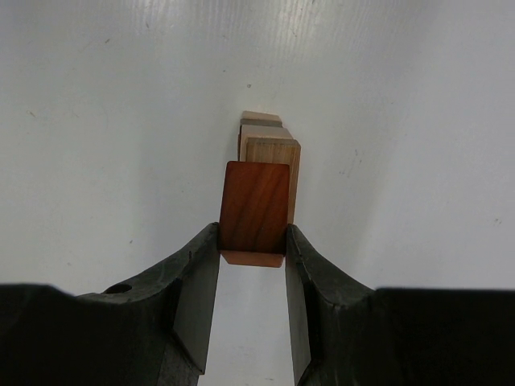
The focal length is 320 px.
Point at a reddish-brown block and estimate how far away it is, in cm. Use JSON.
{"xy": [254, 200], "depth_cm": 13.9}
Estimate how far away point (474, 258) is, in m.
0.333
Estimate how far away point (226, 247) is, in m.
0.135
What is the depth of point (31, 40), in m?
0.235
